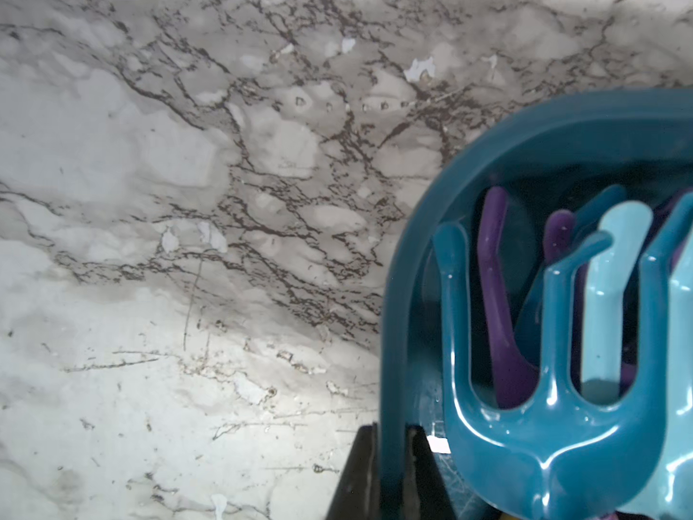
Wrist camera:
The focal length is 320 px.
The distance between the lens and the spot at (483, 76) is 12.5 centimetres.
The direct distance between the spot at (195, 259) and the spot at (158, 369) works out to 4.8 centimetres.
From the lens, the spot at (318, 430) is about 14.6 centimetres away.
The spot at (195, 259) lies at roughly 14.4 centimetres from the camera.
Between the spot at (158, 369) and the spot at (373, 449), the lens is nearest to the spot at (373, 449).
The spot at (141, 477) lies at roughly 15.7 centimetres from the camera.
